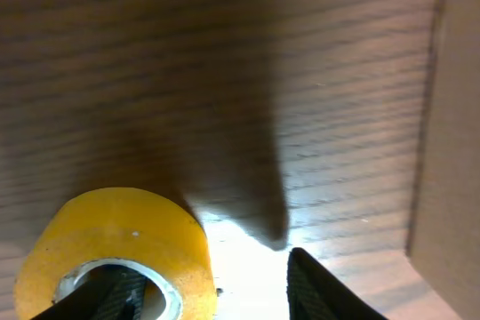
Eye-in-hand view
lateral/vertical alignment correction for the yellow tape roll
Shift 2.2 cm left and 2.7 cm up.
